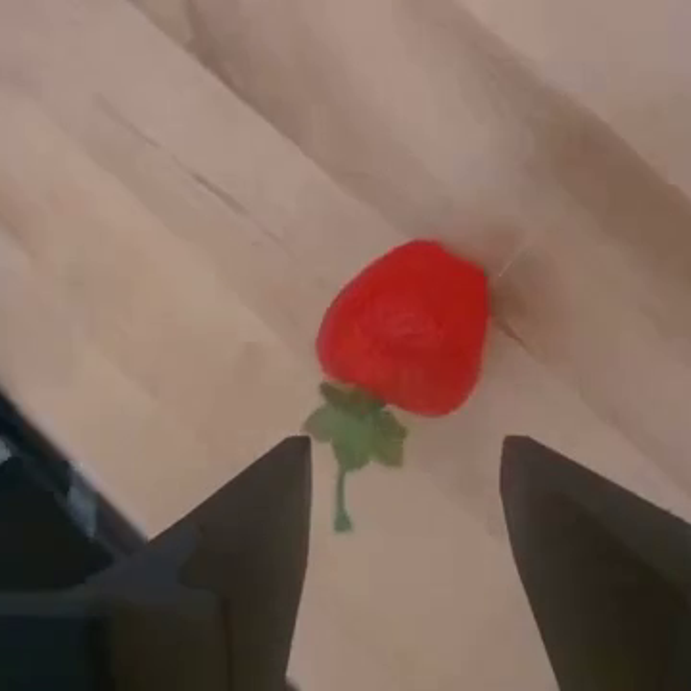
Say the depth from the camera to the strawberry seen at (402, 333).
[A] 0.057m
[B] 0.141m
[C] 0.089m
B
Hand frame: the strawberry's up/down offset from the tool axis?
0.010m up.
